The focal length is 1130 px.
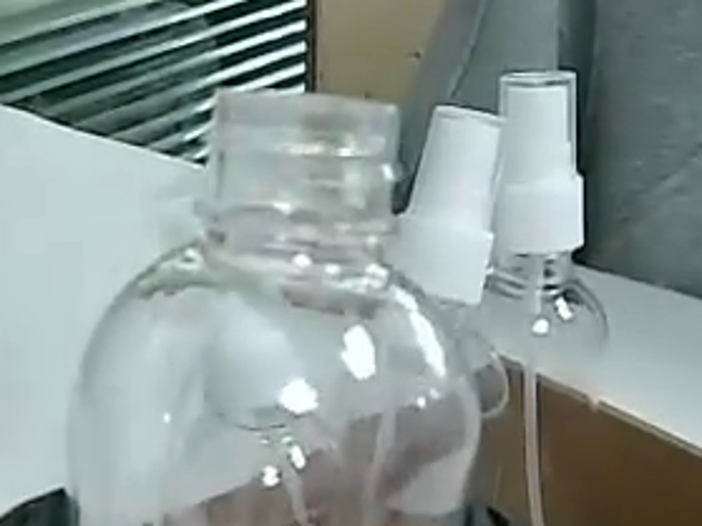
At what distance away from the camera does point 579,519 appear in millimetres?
340

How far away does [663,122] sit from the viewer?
1.579 ft

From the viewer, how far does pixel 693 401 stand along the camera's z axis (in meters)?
0.448

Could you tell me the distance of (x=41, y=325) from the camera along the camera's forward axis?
0.479m

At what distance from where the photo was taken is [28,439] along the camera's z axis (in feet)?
1.321

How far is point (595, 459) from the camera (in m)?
0.327

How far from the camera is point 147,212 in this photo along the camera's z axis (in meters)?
0.594

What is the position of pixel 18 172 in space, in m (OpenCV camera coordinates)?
(-0.187, -0.051, 0.637)

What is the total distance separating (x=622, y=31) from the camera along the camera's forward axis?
0.472 m

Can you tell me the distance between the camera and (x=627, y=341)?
48.9 centimetres
